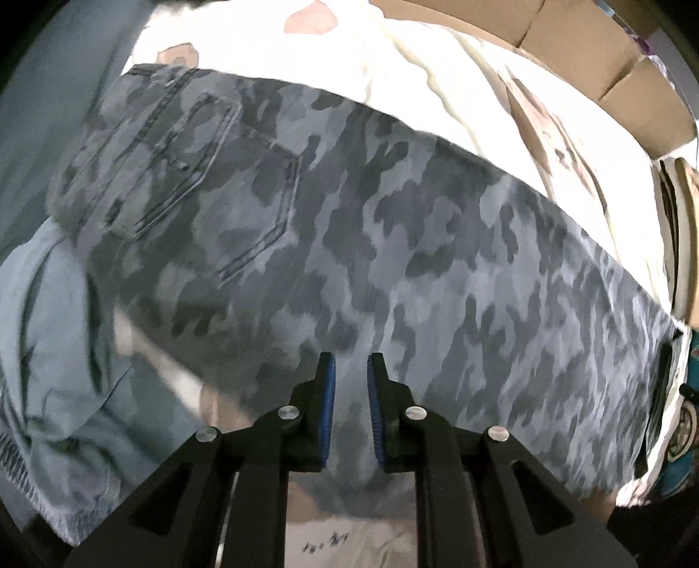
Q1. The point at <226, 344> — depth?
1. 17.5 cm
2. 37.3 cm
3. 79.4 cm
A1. 1

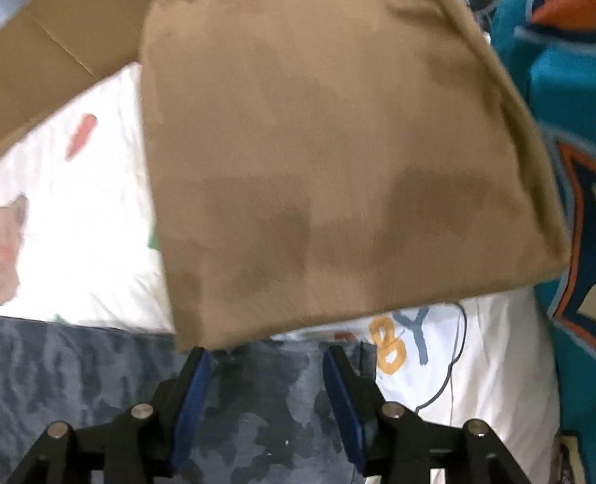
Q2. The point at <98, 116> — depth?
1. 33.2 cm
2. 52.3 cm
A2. 1

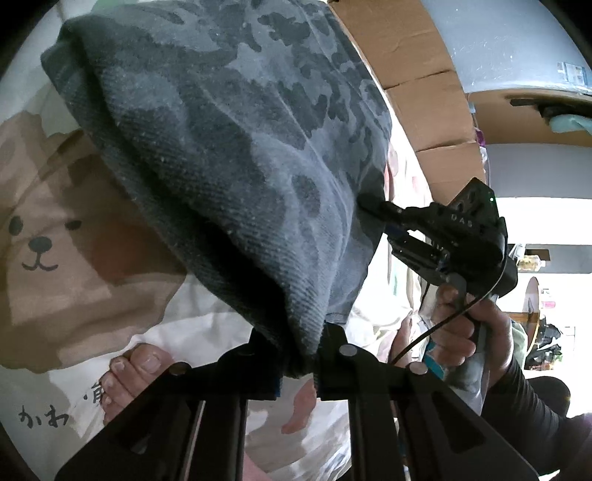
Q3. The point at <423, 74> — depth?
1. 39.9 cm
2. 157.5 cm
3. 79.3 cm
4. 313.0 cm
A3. 1

